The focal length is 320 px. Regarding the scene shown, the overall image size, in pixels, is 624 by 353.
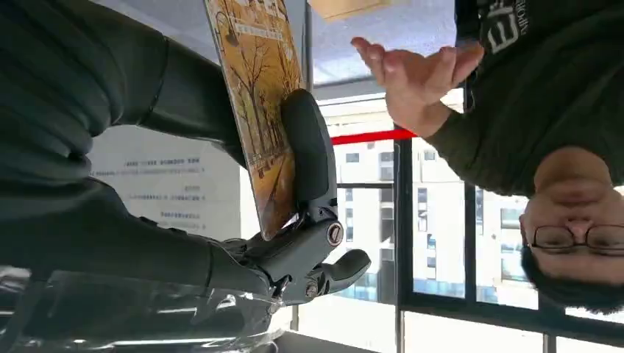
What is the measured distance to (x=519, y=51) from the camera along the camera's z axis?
2.309 feet

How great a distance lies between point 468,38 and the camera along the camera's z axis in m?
0.827

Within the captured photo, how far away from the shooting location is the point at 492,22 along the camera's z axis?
2.445 ft

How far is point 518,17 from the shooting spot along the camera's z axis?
70.3cm

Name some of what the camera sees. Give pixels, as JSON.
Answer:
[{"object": "palm", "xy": [415, 73]}, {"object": "card", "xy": [257, 110]}]

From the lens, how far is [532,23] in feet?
2.242
